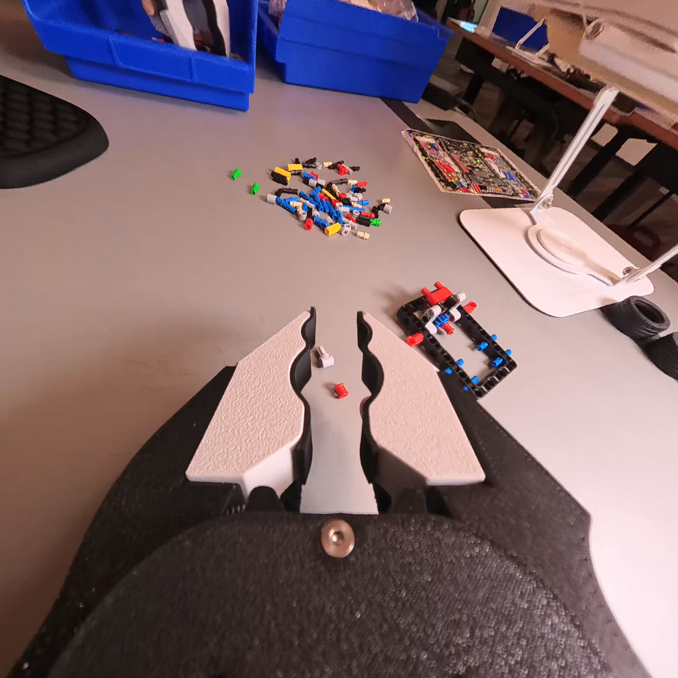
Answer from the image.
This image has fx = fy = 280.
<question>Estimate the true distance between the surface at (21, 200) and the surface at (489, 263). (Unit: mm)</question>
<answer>Approx. 409 mm.</answer>
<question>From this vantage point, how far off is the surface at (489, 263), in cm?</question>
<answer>Approx. 30.6 cm.</answer>
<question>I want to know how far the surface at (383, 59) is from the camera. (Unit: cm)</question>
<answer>Approx. 46.6 cm.</answer>
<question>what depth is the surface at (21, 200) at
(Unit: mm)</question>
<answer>Approx. 210 mm.</answer>
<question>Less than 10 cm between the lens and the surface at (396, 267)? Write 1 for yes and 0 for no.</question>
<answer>0</answer>
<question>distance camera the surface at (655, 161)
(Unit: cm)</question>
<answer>Approx. 111.9 cm.</answer>
